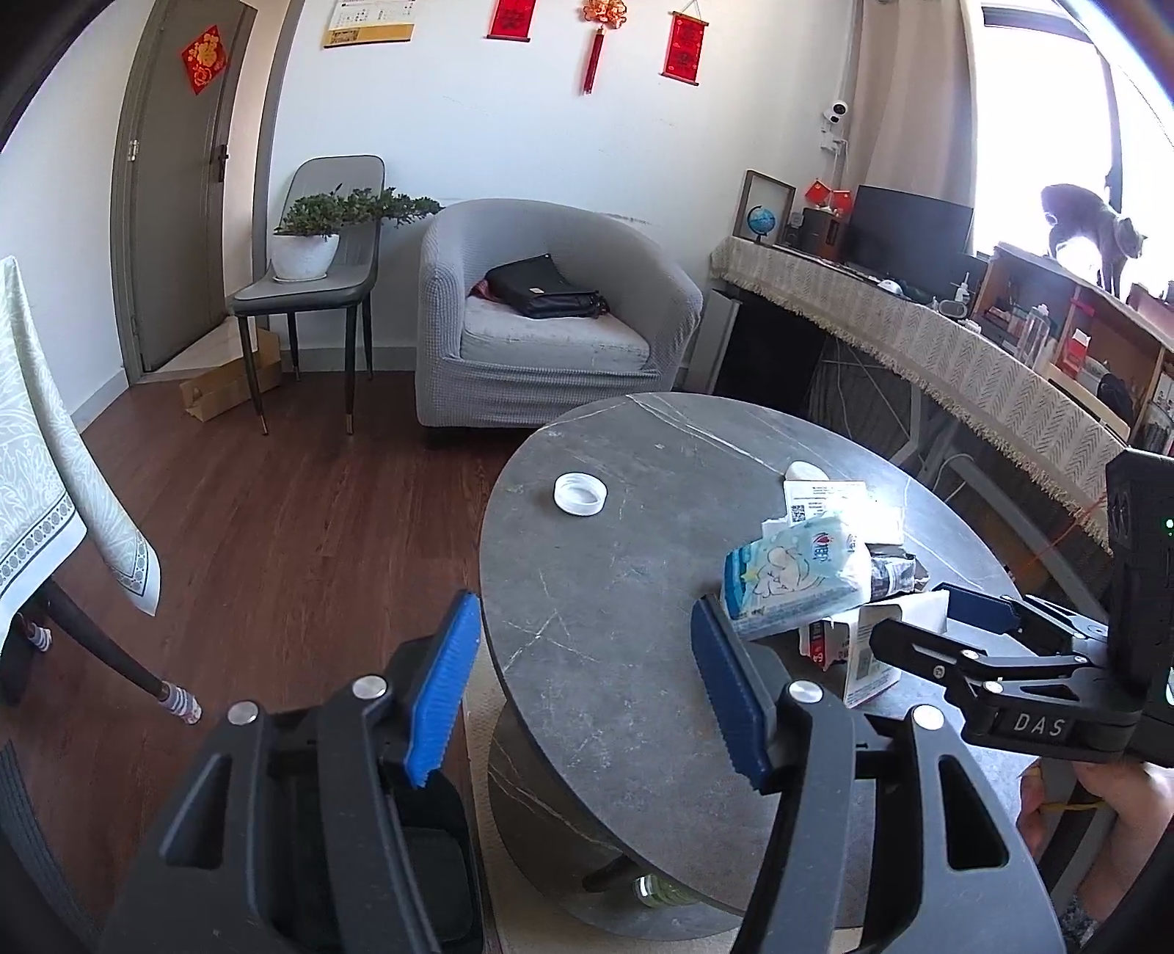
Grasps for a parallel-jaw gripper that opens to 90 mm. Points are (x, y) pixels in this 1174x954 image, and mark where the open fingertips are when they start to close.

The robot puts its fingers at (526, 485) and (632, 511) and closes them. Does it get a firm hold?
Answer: Yes

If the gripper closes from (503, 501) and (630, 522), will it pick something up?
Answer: No

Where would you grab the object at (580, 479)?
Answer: [[538, 489], [620, 506]]

